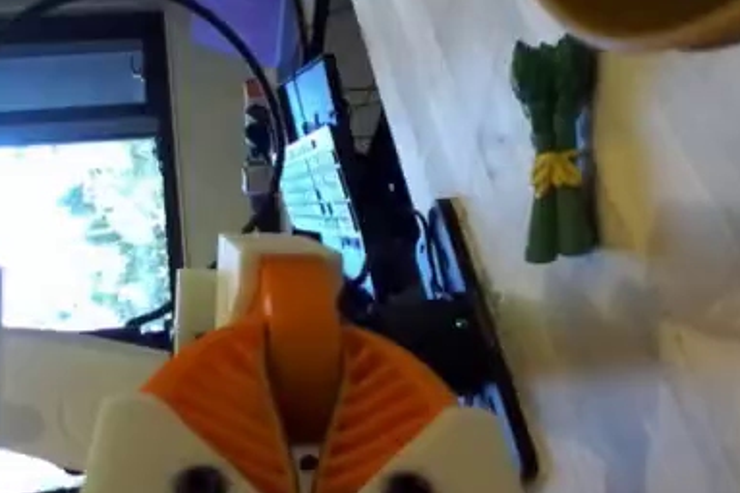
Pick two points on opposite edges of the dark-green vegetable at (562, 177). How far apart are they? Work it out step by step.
Physical span ≈ 9.5 cm
Edges: (551, 42), (569, 254)
Apparent span = √((569 − 551)² + (254 − 42)²) = 213 px
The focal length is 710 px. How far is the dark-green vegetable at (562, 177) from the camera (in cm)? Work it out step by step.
Depth = focal length × physical span ÷ apparent span = 710 × 9.5 ÷ 213 = 31.7 cm
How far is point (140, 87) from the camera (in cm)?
342.4
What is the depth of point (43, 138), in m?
3.251
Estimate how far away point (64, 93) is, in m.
3.344
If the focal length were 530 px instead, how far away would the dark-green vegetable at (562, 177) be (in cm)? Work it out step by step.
Depth = focal length × physical span ÷ apparent span = 530 × 9.5 ÷ 213 = 23.6 cm
